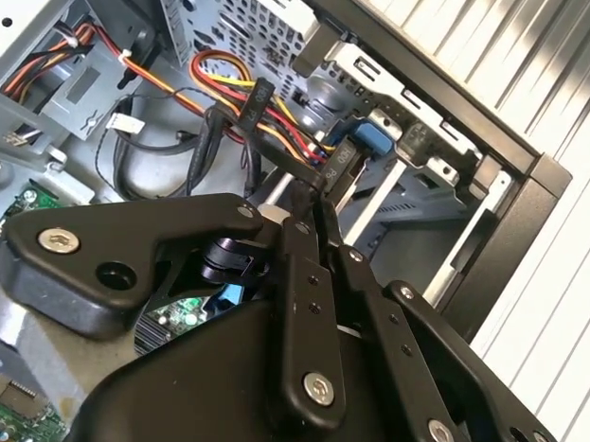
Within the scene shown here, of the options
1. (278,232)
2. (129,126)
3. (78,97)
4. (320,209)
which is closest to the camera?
(278,232)

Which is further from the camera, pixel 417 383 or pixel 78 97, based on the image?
pixel 78 97

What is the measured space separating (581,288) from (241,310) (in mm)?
414

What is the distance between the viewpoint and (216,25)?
223 mm

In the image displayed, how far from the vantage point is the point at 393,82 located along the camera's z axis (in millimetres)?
160

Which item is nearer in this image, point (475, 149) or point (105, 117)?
point (475, 149)

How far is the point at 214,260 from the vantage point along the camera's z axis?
106mm

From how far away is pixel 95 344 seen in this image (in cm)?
6.5

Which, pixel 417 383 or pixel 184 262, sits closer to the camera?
pixel 417 383

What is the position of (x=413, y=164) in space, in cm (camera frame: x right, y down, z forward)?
(5.7, -2.7, 17.9)

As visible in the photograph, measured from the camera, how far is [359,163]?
173mm

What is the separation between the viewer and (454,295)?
158mm

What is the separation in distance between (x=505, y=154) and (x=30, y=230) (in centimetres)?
17.5

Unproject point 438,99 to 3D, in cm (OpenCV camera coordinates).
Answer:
(6.2, -5.2, 16.1)

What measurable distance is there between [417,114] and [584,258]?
32.6 centimetres

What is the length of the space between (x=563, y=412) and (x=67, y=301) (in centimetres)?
46.0

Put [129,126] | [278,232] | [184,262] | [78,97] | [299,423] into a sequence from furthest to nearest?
[129,126]
[78,97]
[278,232]
[184,262]
[299,423]

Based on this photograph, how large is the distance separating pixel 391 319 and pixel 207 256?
2.05 inches

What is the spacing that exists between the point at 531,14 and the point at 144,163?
0.396m

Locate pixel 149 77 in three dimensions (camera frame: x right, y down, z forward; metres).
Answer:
(-0.095, -0.094, 0.242)

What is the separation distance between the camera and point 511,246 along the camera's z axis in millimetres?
162

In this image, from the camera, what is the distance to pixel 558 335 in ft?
1.195

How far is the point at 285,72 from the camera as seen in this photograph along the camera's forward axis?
0.220 meters
